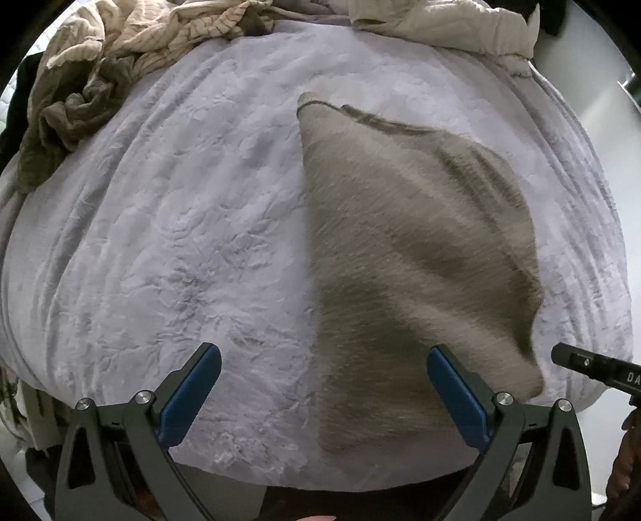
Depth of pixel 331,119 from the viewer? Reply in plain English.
That's 18.3 centimeters.
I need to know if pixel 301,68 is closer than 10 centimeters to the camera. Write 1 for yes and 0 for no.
0
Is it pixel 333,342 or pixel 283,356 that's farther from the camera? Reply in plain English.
Pixel 283,356 is the more distant one.
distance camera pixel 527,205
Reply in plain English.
Close to 18.1 centimeters.
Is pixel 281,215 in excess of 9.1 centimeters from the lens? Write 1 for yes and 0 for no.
1
